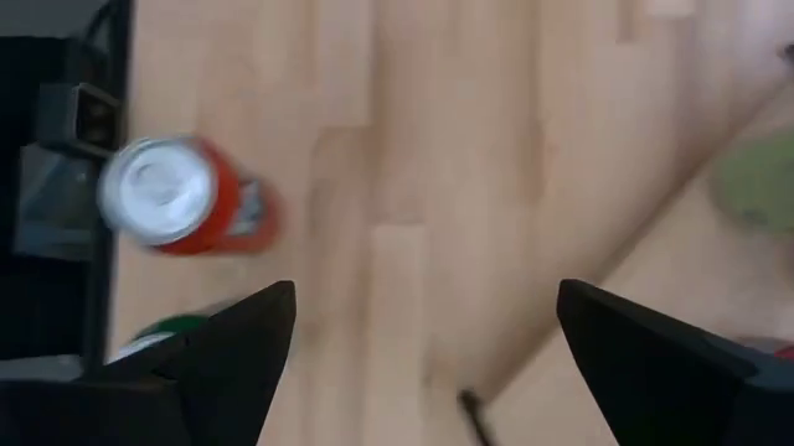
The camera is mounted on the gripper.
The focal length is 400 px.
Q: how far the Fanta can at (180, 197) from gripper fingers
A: The fingertips are 14.6 cm from the Fanta can at (180, 197).
